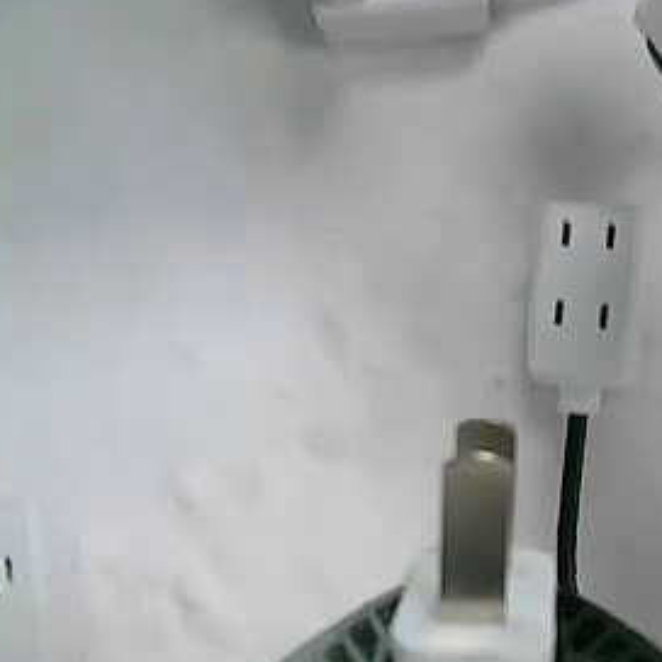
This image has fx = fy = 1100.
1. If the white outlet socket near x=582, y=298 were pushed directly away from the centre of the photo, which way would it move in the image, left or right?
right
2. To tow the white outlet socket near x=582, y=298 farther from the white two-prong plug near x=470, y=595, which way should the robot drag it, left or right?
right
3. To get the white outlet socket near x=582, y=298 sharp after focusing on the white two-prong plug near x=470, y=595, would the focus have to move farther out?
yes
